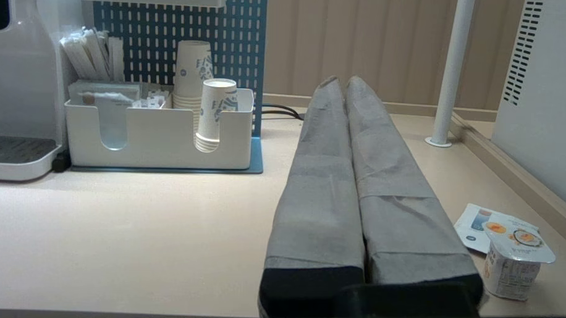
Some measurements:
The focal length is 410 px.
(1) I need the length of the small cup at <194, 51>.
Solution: ~9.5 cm
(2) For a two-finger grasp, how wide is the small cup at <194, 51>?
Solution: ~6.0 cm
